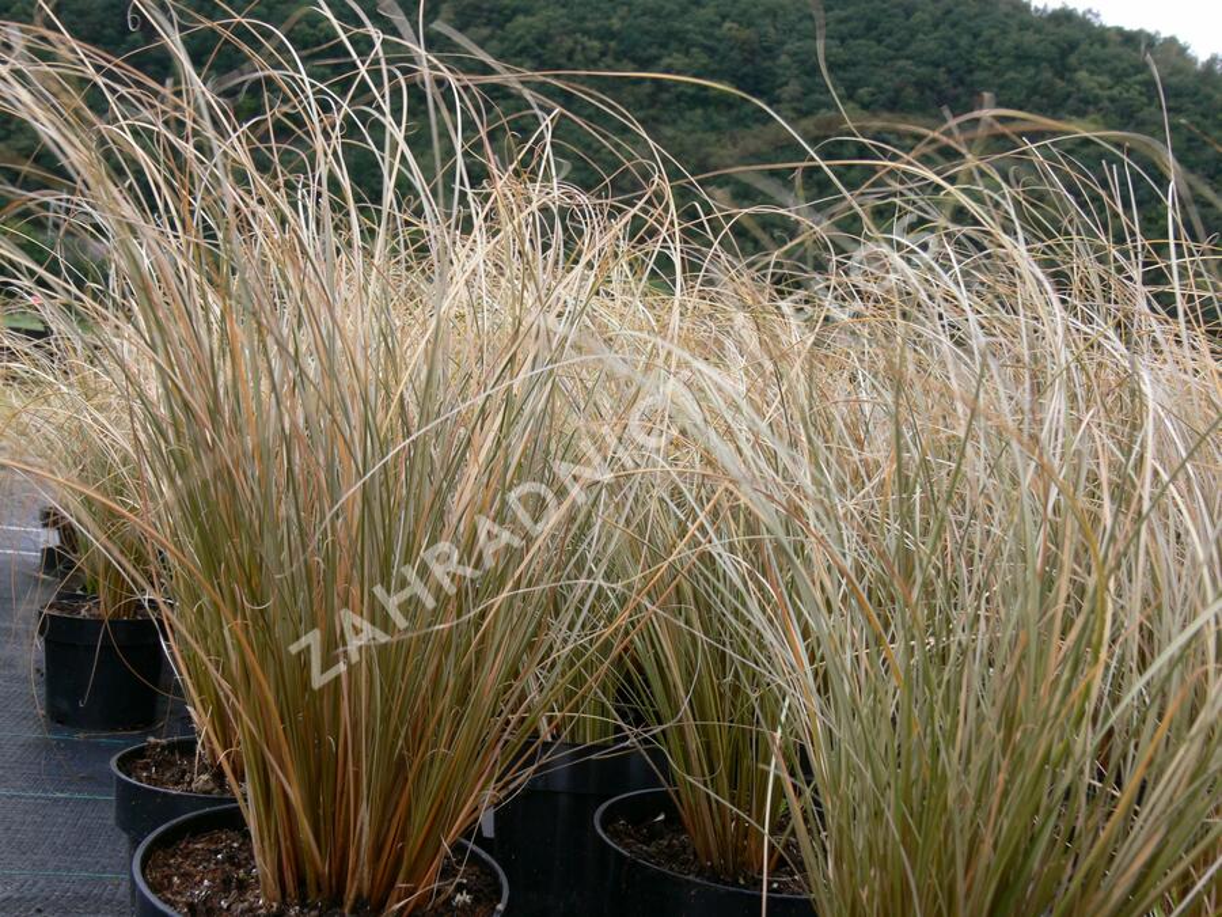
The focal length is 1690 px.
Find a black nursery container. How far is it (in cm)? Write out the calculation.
Location: (101, 671)
Opposite edges: (40, 632), (156, 703)
Span in the image = sqrt((156 - 40)**2 + (703 - 632)**2) = 136 px
Actual span ~ 17.1 cm
Distance = focal length * actual span / span in the image = 1690 * 17.1 / 136 = 212.5 cm
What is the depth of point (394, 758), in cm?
125.2
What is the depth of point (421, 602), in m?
1.242
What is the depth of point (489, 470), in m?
1.302
